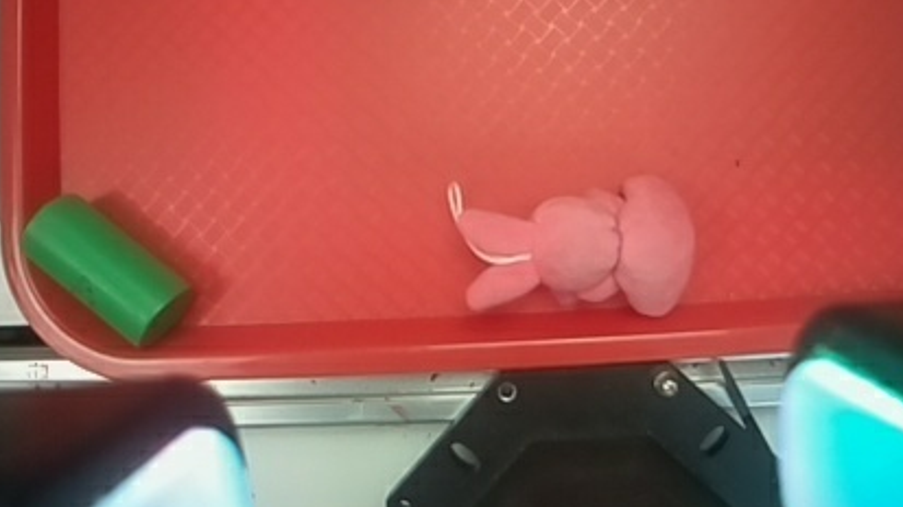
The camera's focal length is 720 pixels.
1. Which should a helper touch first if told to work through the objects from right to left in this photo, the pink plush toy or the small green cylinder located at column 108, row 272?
The pink plush toy.
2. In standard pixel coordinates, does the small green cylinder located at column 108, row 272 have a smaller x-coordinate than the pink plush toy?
Yes.
